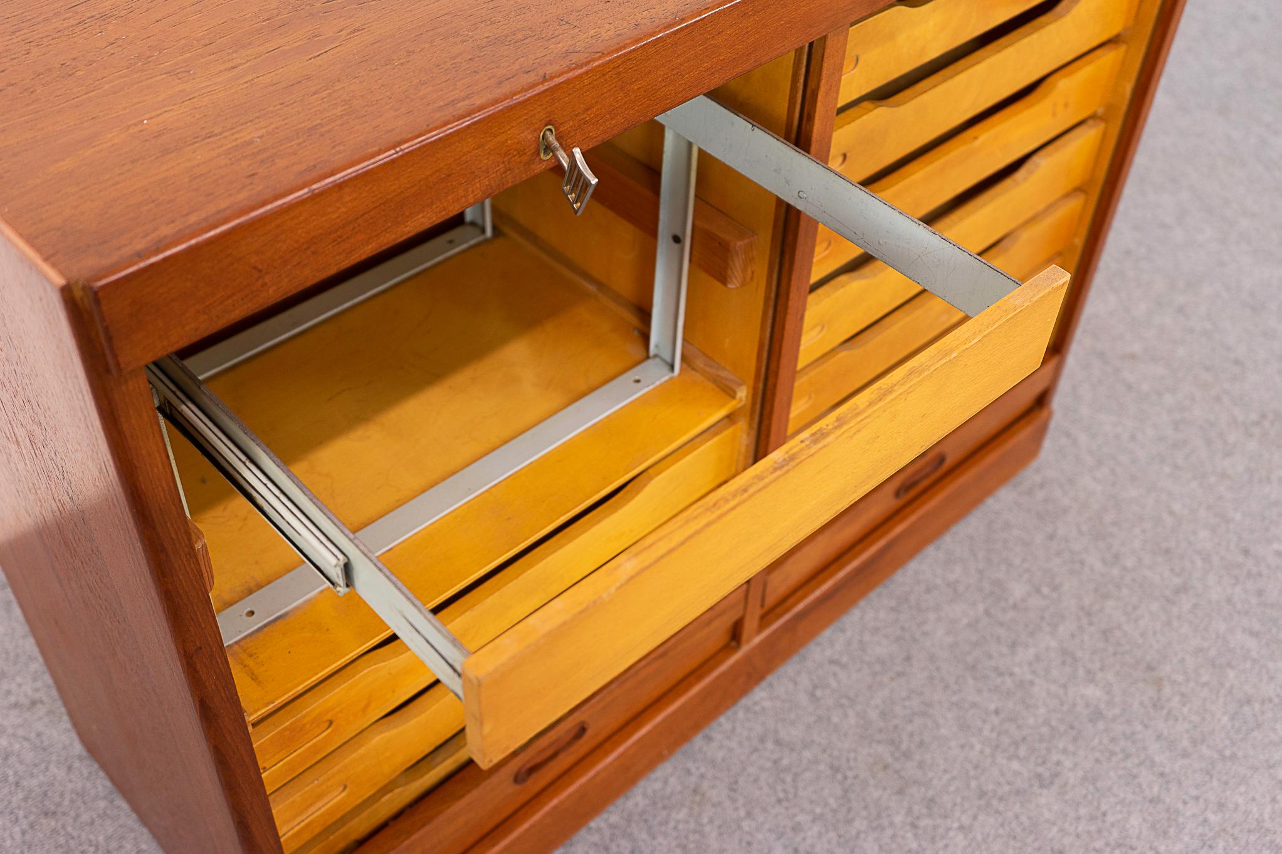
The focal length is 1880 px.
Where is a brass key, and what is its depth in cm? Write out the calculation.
Position in the image: (572, 168)
Edges: (545, 128), (586, 203)
Size in the image = √((586 - 545)² + (203 - 128)²) = 85 px
True size ≈ 4.5 cm
Depth = focal length × true size / size in the image = 1880 × 4.5 / 85 = 99.5 cm
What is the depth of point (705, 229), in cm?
125.0
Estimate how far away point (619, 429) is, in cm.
134.4
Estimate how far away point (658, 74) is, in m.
1.003
